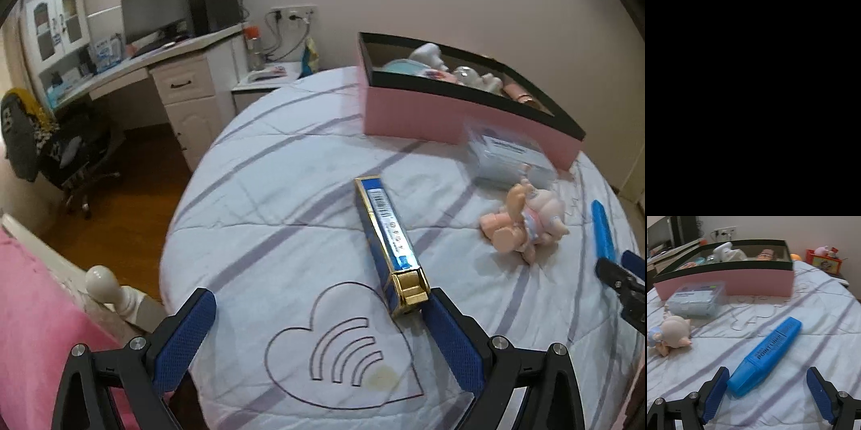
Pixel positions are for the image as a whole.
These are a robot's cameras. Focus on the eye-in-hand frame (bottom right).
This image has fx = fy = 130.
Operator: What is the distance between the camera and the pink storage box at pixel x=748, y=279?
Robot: 0.192 meters
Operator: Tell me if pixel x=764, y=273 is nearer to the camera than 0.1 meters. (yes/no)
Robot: no
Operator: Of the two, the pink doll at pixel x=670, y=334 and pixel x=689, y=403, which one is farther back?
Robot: the pink doll at pixel x=670, y=334
